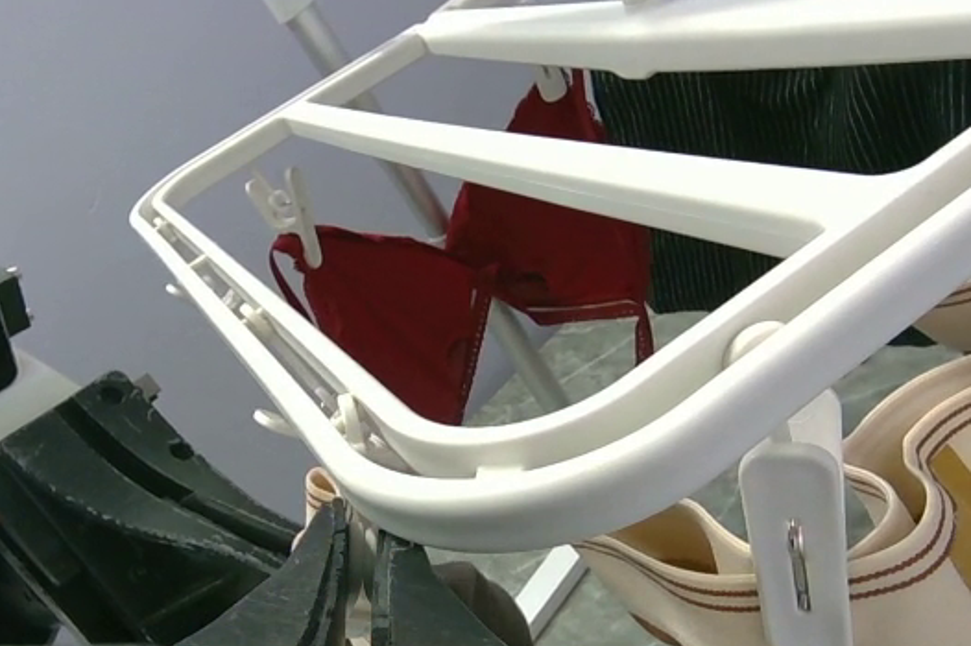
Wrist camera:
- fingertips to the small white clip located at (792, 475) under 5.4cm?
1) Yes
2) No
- 2) No
